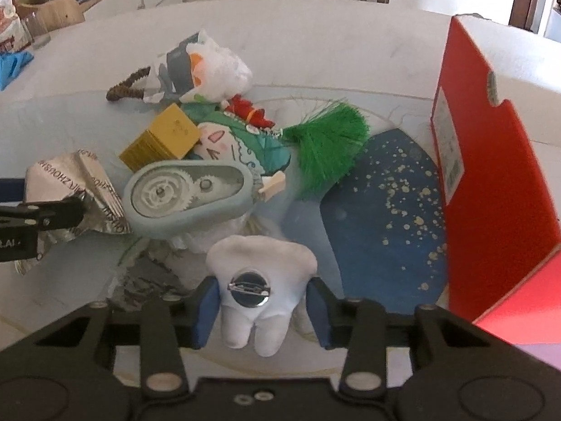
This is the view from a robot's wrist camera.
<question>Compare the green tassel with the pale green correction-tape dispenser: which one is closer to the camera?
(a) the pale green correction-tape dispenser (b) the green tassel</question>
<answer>a</answer>
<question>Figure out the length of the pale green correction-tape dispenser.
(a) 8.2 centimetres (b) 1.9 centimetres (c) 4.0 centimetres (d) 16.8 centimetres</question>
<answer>a</answer>
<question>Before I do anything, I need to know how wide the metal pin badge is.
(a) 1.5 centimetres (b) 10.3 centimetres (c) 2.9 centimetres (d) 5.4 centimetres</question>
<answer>a</answer>
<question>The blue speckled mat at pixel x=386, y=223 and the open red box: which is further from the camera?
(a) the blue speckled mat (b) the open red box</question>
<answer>a</answer>
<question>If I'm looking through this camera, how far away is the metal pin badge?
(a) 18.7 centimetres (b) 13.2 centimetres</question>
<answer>b</answer>
